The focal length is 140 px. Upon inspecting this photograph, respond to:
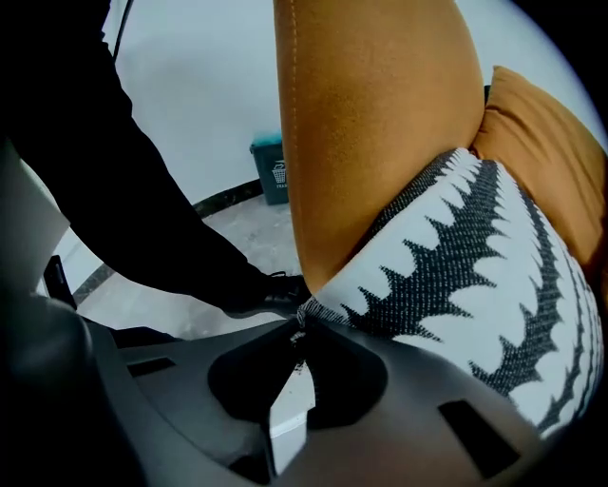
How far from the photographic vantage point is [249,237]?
0.506 metres

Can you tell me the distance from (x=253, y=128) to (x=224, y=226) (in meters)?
0.412

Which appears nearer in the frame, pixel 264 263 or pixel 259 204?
pixel 264 263

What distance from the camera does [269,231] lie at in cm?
51.3

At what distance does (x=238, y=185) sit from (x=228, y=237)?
0.817ft

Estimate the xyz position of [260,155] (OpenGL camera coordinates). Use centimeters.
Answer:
(-15.2, 29.9, -44.2)

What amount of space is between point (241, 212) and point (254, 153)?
0.829 feet

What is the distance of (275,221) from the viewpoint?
53.8 centimetres

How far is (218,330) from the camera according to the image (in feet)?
1.149

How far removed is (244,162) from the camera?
541mm

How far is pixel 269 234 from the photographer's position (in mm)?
505

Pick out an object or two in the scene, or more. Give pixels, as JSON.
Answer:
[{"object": "orange sofa", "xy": [370, 125]}, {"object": "black-and-white blanket", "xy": [456, 258]}]

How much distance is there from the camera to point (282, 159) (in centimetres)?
46.3

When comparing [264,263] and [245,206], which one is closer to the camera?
[264,263]

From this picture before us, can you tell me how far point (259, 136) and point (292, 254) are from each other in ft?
1.596

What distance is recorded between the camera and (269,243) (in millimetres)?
486

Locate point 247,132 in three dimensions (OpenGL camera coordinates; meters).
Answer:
(-0.226, 0.431, -0.465)
